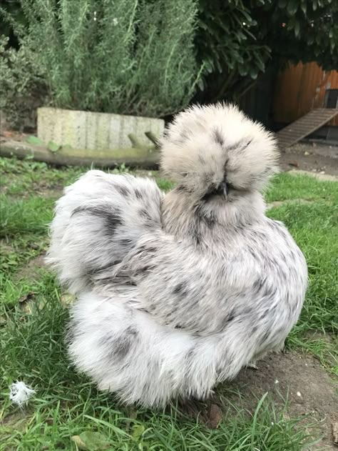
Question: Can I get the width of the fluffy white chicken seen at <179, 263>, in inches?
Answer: 12.3

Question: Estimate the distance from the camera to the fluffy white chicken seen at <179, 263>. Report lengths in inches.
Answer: 29.0

